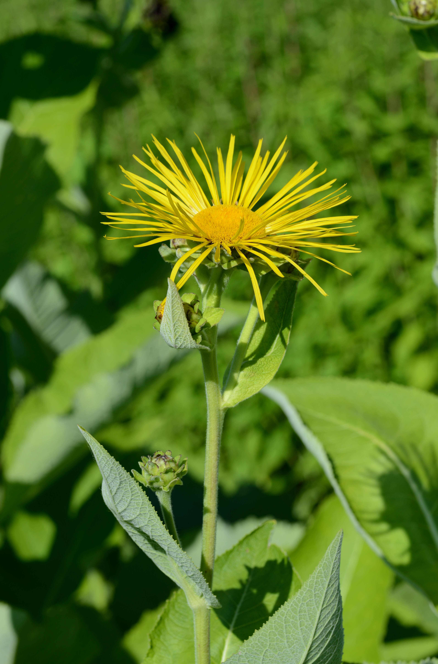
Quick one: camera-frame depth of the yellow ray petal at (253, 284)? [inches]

11.0 inches

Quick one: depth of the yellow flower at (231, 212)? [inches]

12.2 inches

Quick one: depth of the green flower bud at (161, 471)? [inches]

11.0 inches

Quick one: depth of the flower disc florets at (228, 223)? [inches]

11.9 inches

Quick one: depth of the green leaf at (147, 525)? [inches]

10.4 inches

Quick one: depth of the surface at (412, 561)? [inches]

15.7 inches

